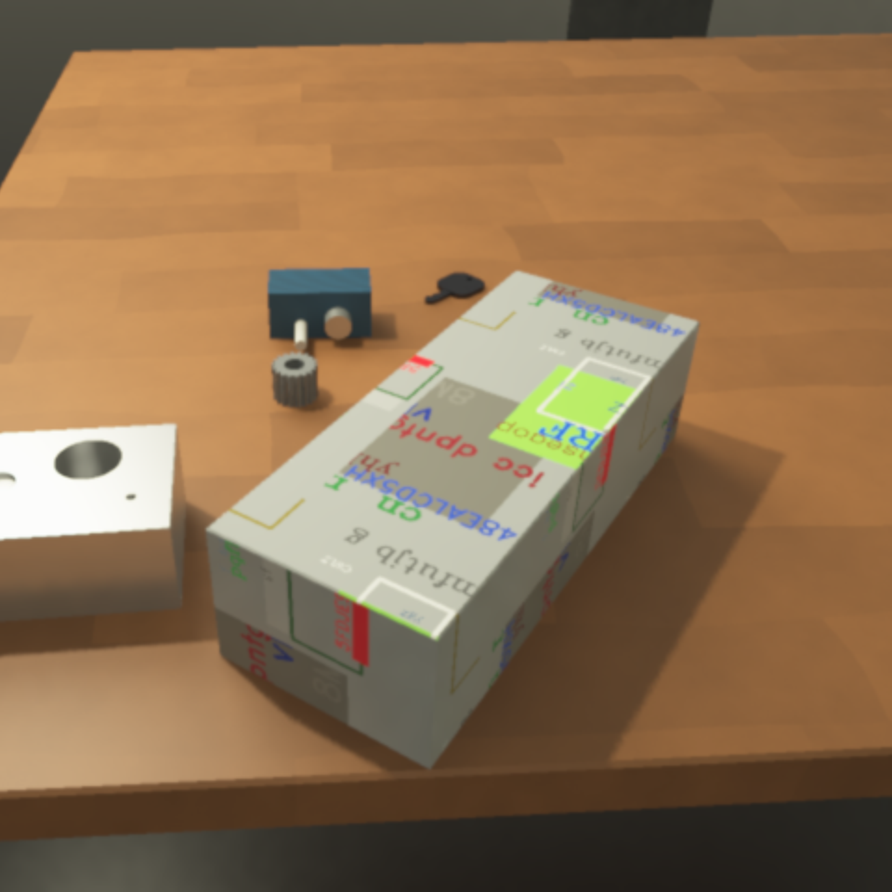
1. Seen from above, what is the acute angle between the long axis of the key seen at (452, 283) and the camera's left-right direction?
47°.
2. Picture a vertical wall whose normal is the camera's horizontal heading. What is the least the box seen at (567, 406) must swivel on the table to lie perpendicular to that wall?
28°.
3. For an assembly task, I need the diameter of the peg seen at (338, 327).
1.6 centimetres.
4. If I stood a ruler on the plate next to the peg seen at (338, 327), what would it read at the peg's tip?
1.0 centimetres.
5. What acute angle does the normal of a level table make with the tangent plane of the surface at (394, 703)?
0°.
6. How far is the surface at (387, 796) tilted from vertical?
0°.
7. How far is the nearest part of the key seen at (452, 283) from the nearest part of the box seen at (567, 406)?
9.5 centimetres.
